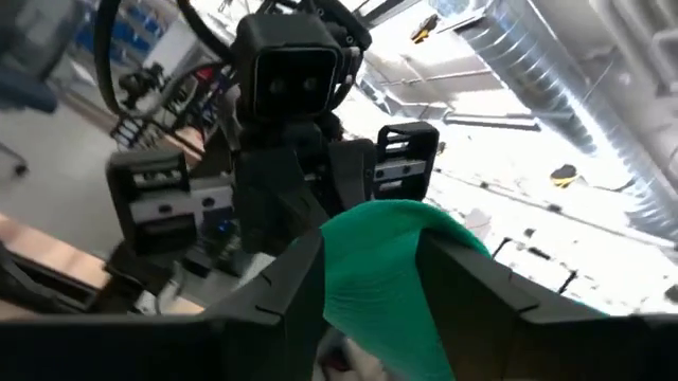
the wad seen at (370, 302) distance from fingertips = 17 mm
